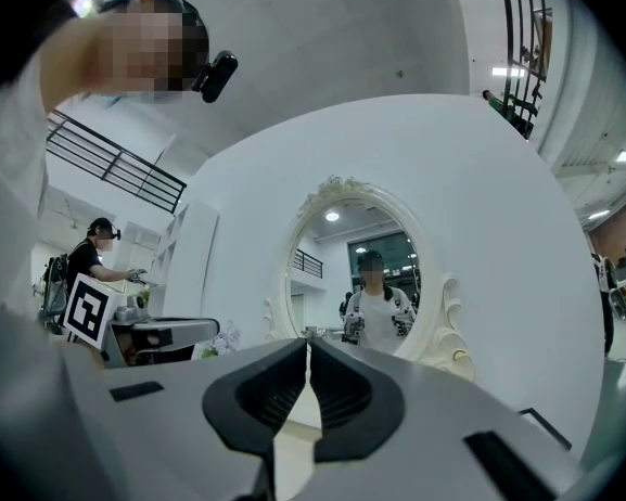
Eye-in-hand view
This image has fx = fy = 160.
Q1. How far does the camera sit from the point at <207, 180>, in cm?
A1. Somewhere near 184 cm.

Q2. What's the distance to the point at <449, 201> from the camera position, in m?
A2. 0.41 m from the camera.

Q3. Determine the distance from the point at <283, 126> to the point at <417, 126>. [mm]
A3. Somewhere around 1088 mm.

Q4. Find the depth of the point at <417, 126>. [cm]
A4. Close to 56 cm.

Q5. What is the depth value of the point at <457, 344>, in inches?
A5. About 11 in from the camera.

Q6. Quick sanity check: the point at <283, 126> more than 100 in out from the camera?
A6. No.

